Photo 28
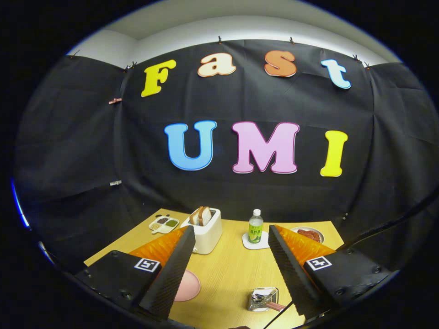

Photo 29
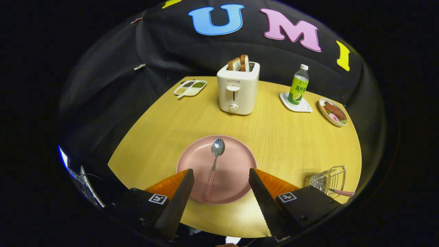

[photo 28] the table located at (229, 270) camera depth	44.6 cm.
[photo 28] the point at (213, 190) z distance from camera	92.5 cm.
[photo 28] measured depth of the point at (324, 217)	75.8 cm.
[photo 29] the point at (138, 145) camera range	34.6 cm.
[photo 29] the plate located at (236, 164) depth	28.0 cm.
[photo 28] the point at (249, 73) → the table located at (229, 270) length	114.5 cm.
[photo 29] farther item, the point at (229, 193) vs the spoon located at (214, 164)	The spoon located at (214, 164).
